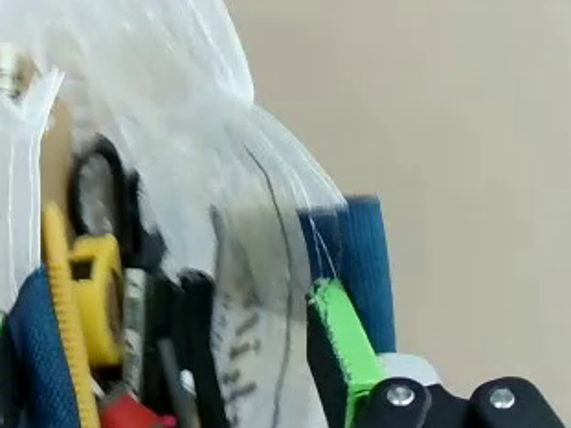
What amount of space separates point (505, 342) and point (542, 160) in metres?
0.20

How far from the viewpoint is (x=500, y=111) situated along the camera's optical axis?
0.61 meters

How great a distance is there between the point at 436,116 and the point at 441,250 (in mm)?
114

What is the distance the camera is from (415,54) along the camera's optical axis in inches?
21.81

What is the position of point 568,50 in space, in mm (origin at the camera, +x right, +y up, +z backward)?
(338, 185, -721)

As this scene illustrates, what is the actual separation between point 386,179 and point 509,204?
0.16 m

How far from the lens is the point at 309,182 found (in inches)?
6.75

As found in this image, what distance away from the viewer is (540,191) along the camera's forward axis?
0.63m

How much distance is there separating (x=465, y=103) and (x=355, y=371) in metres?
0.50

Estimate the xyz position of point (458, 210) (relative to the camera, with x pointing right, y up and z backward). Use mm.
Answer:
(147, 2, -550)

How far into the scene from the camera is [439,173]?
0.55m

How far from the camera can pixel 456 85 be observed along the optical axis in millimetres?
579

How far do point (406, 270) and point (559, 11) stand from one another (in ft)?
1.40

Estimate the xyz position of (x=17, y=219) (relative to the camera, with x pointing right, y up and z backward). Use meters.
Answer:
(-0.060, -0.002, -0.140)

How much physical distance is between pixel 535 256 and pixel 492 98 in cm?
15.5

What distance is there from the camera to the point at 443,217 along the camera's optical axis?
537 mm

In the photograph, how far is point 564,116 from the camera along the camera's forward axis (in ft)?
2.25

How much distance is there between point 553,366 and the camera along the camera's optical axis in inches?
23.60
